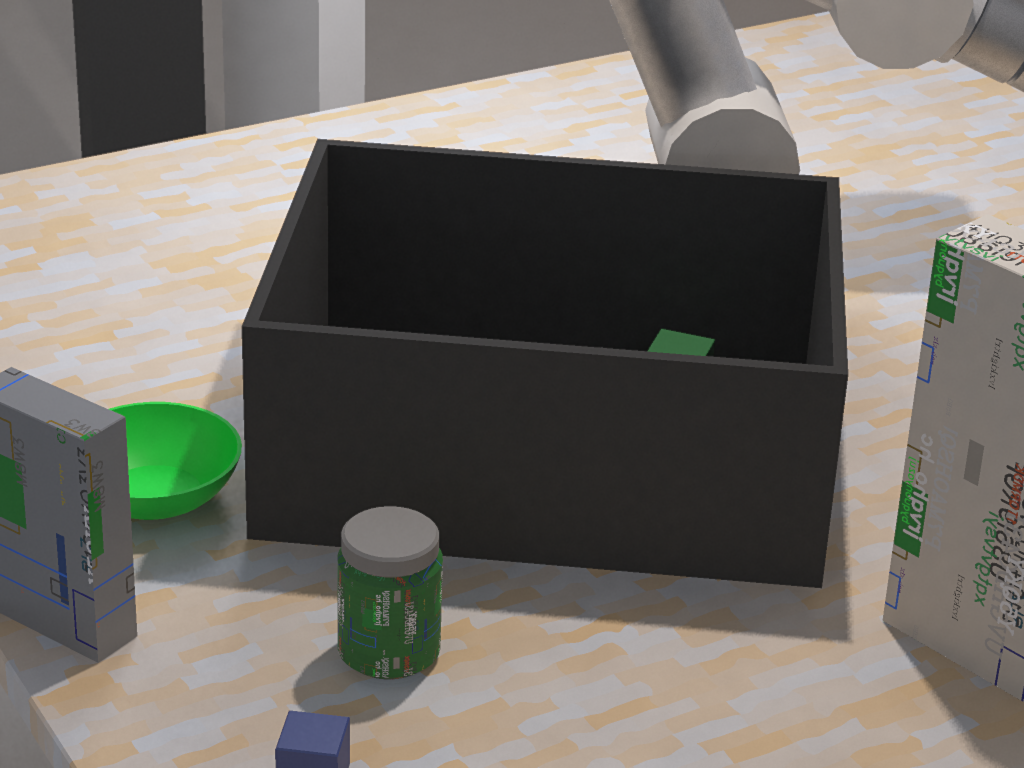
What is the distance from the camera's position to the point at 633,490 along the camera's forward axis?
1.618 metres

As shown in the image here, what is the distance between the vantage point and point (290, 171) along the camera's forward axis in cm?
218.1

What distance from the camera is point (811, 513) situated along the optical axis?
1.614 metres

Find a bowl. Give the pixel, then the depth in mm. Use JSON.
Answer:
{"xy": [176, 457], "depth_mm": 1741}

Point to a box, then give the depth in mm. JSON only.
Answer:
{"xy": [65, 517], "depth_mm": 1499}

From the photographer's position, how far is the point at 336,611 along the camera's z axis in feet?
5.250

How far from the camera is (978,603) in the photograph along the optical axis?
1.542 m

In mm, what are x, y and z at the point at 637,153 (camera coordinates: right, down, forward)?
(117, -216, 2241)

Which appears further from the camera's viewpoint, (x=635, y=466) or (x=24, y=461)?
(x=635, y=466)

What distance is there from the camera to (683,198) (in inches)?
71.90

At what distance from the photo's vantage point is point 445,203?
6.063 ft

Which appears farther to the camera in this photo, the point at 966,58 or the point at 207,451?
the point at 966,58

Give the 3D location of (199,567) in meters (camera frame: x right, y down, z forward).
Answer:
(-0.214, 0.126, 1.638)

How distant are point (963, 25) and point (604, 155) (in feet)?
1.505

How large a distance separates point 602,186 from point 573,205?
28 mm

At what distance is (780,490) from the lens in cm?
160.7

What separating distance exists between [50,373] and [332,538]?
32.4cm

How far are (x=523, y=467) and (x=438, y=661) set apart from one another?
0.149m

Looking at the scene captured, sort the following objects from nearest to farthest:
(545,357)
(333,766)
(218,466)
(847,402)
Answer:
(333,766) < (545,357) < (218,466) < (847,402)
